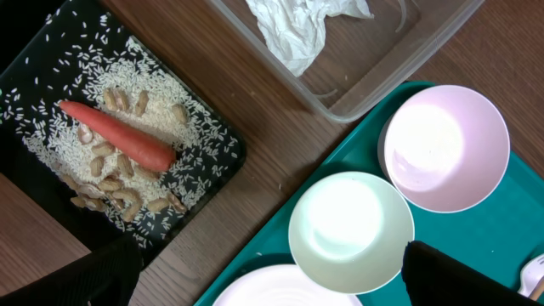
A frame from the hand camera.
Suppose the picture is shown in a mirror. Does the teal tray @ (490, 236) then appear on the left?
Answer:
Yes.
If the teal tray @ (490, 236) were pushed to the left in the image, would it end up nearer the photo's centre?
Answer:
Yes.
